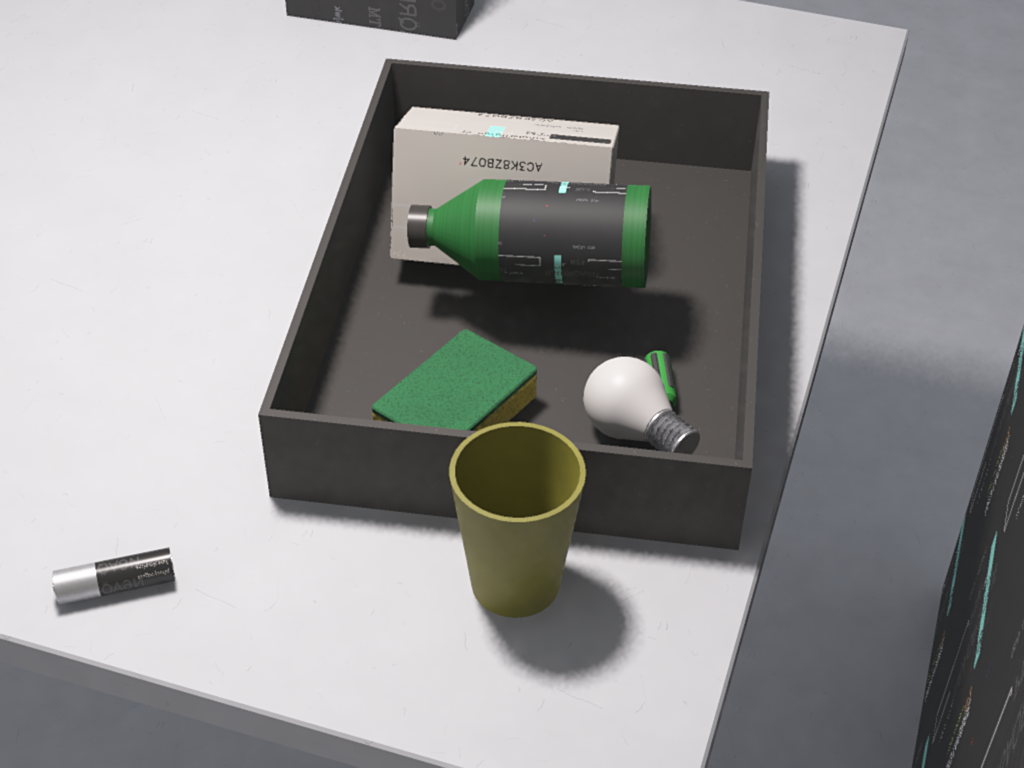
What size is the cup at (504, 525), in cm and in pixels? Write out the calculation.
Actual span ≈ 11.6 cm
Edge pixels: (485, 607), (529, 423)
Span in pixels = √((529 - 485)² + (607 - 423)²) = 189 px
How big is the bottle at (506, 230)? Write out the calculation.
Actual span ≈ 16.7 cm
Edge pixels: (407, 226), (649, 236)
Span in pixels = √((649 - 407)² + (236 - 226)²) = 242 px
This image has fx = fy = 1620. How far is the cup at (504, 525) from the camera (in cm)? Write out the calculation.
Distance = focal length · actual span / span in pixels = 1620 · 11.6 / 189 = 99.4 cm
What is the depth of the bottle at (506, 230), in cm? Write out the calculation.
Distance = focal length · actual span / span in pixels = 1620 · 16.7 / 242 = 111.8 cm
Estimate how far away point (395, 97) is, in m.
1.287
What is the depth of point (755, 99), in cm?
124.2
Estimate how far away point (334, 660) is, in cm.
94.5
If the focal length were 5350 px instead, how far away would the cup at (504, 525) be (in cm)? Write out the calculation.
Distance = focal length · actual span / span in pixels = 5350 · 11.6 / 189 = 328.4 cm
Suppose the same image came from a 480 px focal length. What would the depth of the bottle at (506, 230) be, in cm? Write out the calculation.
Distance = focal length · actual span / span in pixels = 480 · 16.7 / 242 = 33.1 cm
